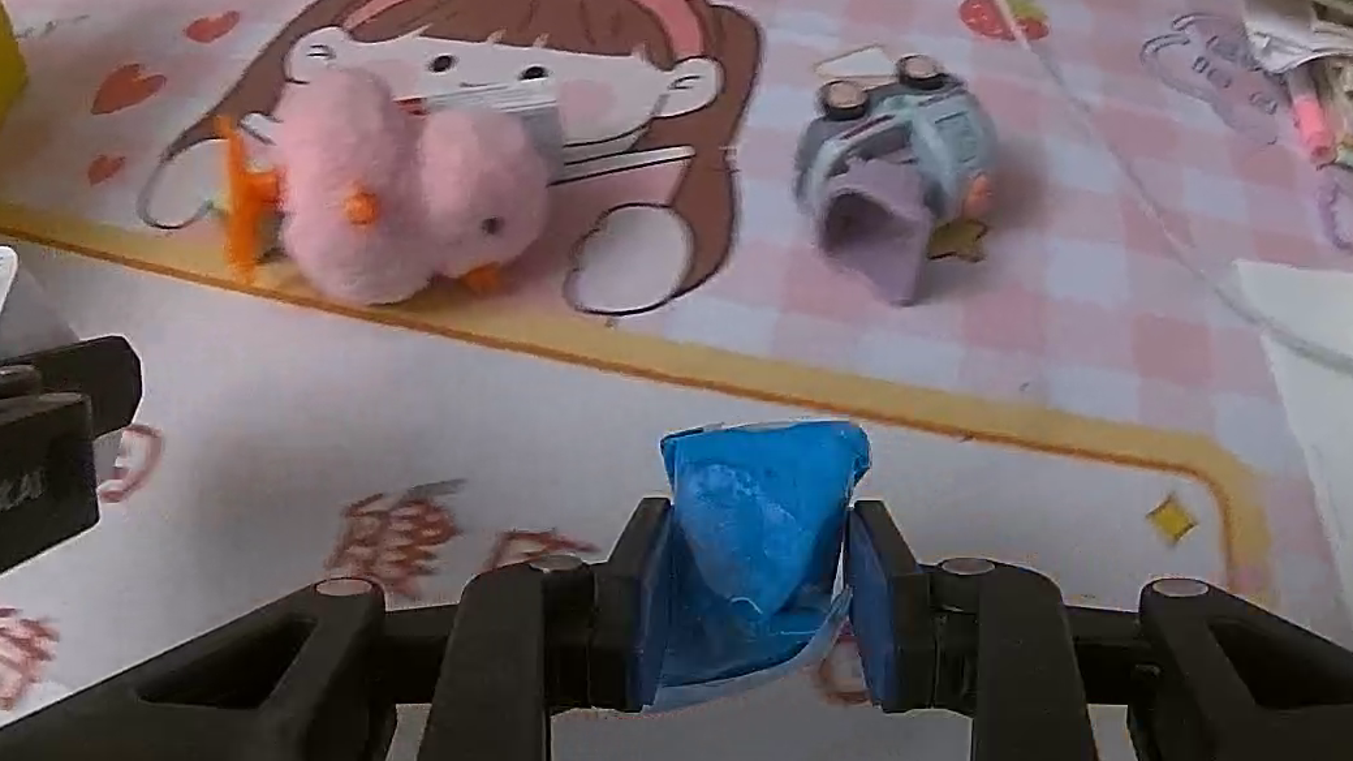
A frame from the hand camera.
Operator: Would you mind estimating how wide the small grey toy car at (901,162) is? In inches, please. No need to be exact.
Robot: Roughly 3 inches.
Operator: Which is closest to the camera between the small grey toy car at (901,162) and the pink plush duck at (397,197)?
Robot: The pink plush duck is nearer.
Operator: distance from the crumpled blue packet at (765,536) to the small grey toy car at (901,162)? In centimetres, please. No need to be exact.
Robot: Best guess: 16 centimetres.
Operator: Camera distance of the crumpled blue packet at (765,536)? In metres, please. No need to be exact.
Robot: Estimated at 0.14 metres.
